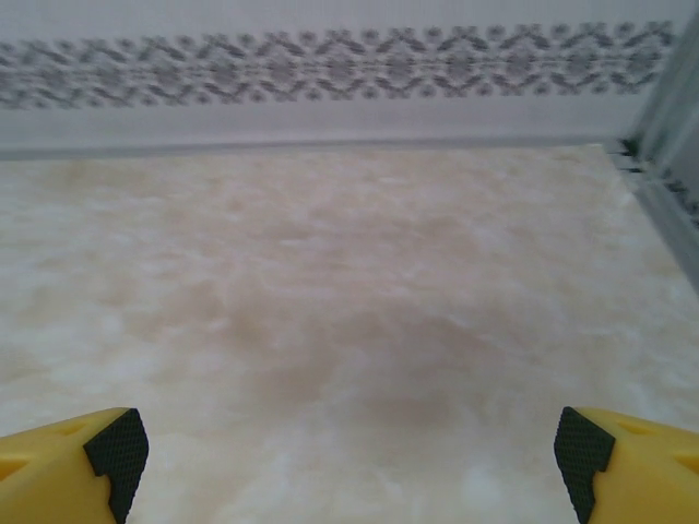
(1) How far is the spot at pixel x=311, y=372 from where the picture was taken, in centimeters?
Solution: 28.9 cm
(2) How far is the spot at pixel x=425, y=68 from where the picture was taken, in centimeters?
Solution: 43.2 cm
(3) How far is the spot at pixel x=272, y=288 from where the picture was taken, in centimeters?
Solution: 33.7 cm
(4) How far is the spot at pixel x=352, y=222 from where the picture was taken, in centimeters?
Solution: 38.4 cm
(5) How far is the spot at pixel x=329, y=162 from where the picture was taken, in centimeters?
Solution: 44.2 cm
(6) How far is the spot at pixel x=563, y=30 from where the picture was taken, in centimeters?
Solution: 40.6 cm
